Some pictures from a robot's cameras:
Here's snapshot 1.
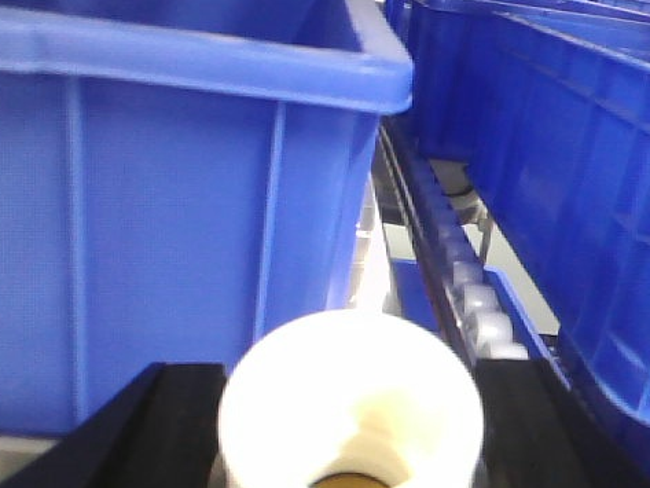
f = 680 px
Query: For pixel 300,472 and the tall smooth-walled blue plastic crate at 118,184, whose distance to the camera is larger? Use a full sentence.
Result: Measured from the camera, the farther of pixel 300,472 and the tall smooth-walled blue plastic crate at 118,184 is the tall smooth-walled blue plastic crate at 118,184.
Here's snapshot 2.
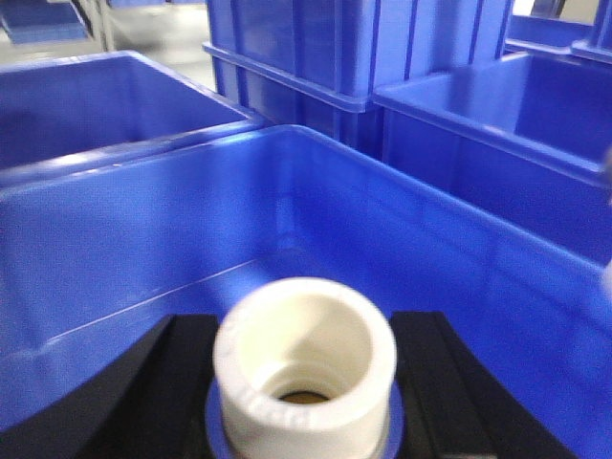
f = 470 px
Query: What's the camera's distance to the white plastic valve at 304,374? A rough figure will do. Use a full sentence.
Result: The estimated depth of the white plastic valve at 304,374 from the camera is 0.11 metres.
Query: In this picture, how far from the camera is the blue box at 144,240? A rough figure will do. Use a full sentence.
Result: The blue box at 144,240 has a depth from the camera of 0.47 metres.
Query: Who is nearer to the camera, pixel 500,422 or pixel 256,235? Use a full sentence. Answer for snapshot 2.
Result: Of pixel 500,422 and pixel 256,235, the camera is closer to pixel 500,422.
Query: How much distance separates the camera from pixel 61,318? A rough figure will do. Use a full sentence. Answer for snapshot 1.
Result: In camera coordinates, pixel 61,318 has a depth of 0.26 metres.
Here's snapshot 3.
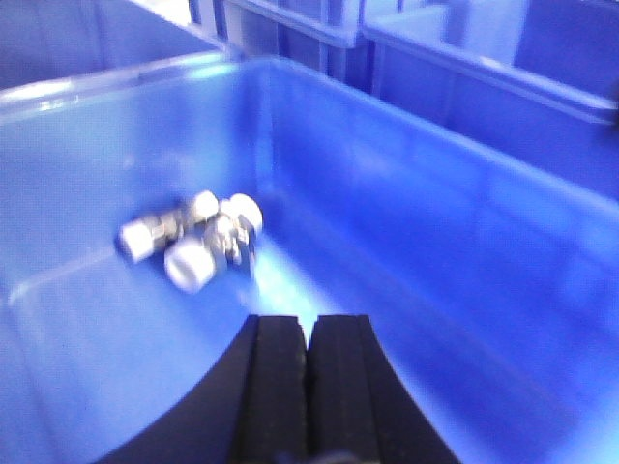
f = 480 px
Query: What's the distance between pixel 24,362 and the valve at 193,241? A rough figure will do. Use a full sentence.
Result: A straight line from pixel 24,362 to the valve at 193,241 would be 0.16 metres long.
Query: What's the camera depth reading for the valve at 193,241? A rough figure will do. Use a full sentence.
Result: The valve at 193,241 appears at a camera distance of 0.44 metres.
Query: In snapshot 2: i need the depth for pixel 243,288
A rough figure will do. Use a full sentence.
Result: From where the picture was taken, pixel 243,288 is about 0.53 metres away.
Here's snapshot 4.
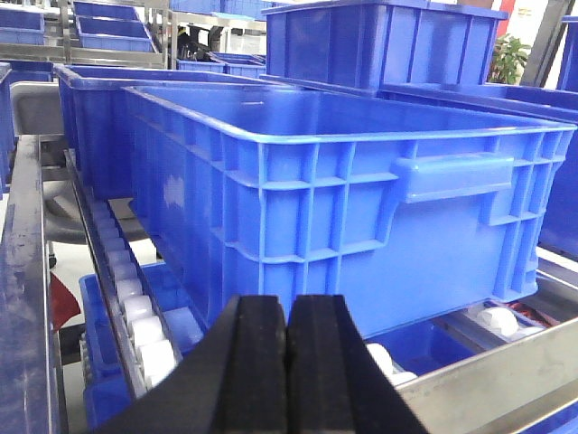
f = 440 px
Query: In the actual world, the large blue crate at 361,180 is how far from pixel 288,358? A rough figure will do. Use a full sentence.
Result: Going straight from the large blue crate at 361,180 to pixel 288,358 covers 0.21 metres.
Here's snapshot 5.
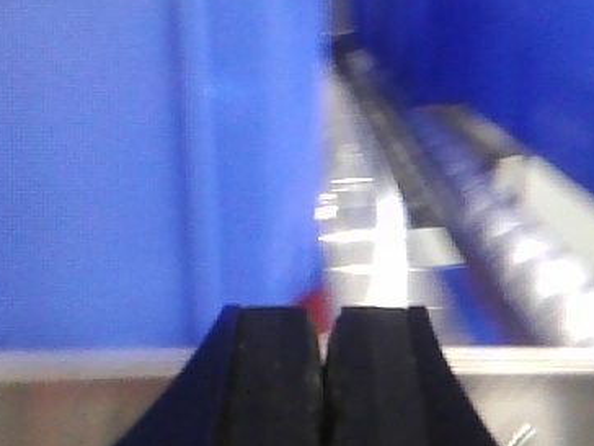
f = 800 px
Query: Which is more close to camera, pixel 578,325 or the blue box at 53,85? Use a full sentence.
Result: Of the two, pixel 578,325 and the blue box at 53,85, the one nearest the camera is the blue box at 53,85.
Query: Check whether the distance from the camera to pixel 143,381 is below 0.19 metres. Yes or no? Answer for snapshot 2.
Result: yes
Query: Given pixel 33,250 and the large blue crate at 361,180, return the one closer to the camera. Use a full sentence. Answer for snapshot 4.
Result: When pixel 33,250 and the large blue crate at 361,180 are compared by distance to the camera, the closer is the large blue crate at 361,180.
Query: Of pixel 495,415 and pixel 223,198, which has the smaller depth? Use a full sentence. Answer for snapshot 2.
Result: Looking at pixel 495,415 and pixel 223,198, the camera sits closer to pixel 495,415.
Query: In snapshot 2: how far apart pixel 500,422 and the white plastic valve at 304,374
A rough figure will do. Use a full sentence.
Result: The white plastic valve at 304,374 lies at a distance from pixel 500,422 of about 0.05 metres.
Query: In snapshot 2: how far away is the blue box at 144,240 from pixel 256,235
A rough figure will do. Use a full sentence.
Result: Taking depth into account, pixel 256,235 and the blue box at 144,240 are 0.13 metres apart.
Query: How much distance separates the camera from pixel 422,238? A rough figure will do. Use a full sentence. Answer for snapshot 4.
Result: From where the picture was taken, pixel 422,238 is about 0.35 metres away.
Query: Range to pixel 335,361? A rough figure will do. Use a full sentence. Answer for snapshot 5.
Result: Pixel 335,361 has a depth from the camera of 0.10 metres.
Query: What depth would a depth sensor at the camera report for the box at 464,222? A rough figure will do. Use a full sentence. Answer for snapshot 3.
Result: The z-distance from the camera to the box at 464,222 is 0.35 metres.
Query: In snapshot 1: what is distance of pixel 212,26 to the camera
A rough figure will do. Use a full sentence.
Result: The camera sees pixel 212,26 at a depth of 0.62 metres.
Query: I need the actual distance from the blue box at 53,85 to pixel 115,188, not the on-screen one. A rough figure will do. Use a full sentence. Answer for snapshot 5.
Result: The 3D distance between the blue box at 53,85 and pixel 115,188 comes to 0.03 metres.
